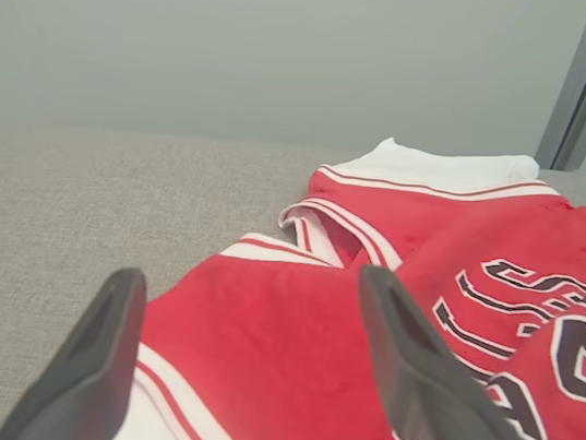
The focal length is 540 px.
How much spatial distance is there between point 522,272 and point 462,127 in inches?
18.26

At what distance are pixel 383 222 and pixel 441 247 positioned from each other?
0.124ft

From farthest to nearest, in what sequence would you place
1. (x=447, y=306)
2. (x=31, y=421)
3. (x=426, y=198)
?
(x=426, y=198), (x=447, y=306), (x=31, y=421)

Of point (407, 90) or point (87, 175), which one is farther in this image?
point (407, 90)

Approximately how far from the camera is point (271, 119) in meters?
0.707

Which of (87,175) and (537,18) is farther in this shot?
(537,18)

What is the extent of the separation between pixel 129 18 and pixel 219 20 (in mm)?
108

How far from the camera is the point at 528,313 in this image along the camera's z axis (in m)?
0.252

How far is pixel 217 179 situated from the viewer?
0.366 m

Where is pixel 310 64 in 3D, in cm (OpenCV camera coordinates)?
(2.1, -19.0, 67.1)

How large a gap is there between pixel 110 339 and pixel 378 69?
0.643m

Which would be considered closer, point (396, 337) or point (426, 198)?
point (396, 337)

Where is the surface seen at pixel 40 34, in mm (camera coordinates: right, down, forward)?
(-307, -227, 643)

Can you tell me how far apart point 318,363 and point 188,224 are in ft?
0.453

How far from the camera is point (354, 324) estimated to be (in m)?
0.203

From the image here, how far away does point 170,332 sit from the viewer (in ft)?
0.705

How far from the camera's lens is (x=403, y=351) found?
0.271 feet

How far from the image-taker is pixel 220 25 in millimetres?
646

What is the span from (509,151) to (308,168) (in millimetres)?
444

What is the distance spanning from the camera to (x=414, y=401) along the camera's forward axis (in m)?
0.077

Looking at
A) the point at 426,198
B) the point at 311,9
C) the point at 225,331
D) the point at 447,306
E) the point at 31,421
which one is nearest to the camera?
the point at 31,421

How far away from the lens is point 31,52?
65.4 centimetres

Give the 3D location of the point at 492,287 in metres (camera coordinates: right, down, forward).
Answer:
(0.101, 0.035, 0.276)
